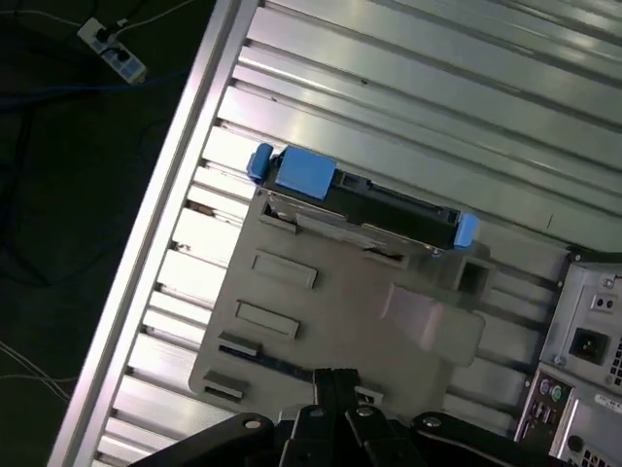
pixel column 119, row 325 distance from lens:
35.0 cm
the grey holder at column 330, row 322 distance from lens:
33.9 cm
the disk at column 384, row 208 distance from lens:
19.6 cm
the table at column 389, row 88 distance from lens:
35.7 cm
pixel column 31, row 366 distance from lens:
116.4 cm
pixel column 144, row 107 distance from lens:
118.6 cm
